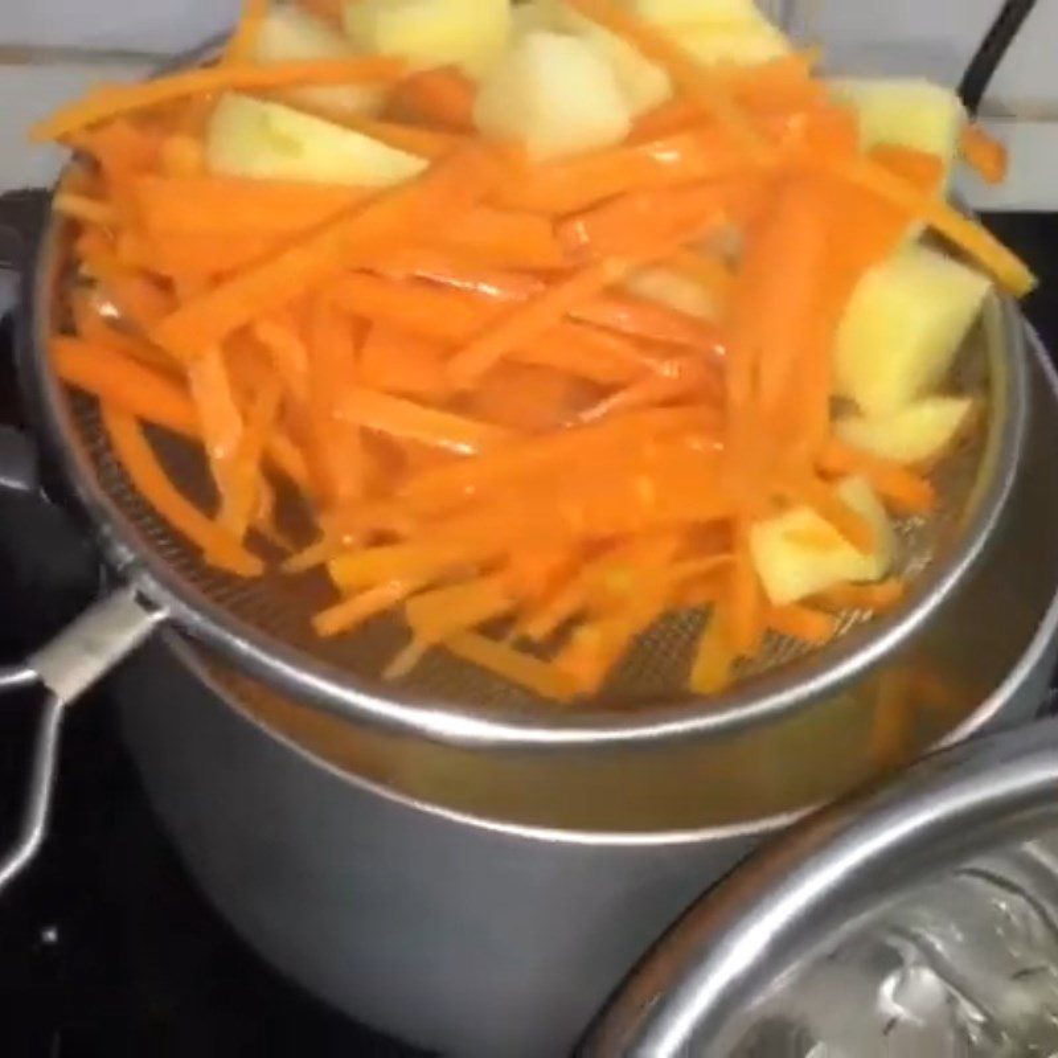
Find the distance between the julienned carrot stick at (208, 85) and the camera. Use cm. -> 73.6
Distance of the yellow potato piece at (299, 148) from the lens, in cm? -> 72.3
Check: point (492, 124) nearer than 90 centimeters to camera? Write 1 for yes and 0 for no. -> 1
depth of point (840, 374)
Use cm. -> 73.2
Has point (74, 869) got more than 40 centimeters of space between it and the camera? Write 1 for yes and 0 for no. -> 1
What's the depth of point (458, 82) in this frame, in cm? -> 74.1
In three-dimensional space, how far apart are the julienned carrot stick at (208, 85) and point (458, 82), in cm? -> 5.4
